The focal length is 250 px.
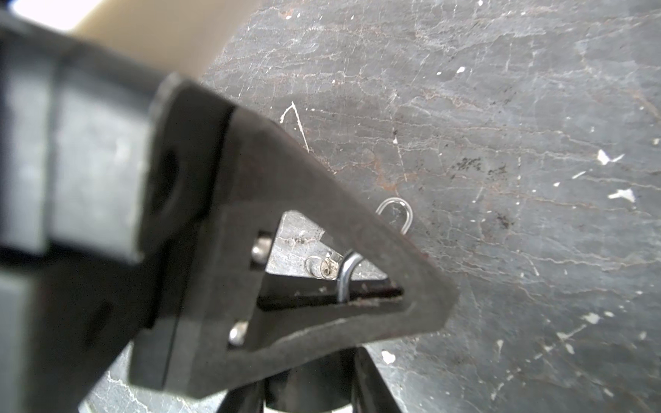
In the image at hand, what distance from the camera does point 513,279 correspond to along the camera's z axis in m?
0.17

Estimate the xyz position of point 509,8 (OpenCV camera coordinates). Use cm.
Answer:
(15.0, -15.7, 23.4)

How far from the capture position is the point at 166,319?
52mm

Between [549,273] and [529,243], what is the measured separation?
0.060ft

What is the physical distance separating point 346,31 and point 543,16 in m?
0.17

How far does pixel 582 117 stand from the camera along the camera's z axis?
0.19 m

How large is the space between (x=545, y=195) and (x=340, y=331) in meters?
0.18

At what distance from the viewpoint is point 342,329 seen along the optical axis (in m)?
0.07

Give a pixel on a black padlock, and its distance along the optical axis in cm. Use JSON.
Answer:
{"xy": [306, 382], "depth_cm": 7.7}

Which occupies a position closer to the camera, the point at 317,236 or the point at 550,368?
the point at 550,368

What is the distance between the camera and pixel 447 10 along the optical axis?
0.25 meters

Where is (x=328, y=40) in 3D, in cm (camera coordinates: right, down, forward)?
(-0.4, -17.0, 28.4)

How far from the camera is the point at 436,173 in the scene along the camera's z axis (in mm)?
203

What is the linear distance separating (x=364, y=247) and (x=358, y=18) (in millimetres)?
293

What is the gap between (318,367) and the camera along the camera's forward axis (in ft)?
0.26

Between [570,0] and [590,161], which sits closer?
[590,161]

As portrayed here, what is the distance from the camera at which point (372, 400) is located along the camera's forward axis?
0.07 m
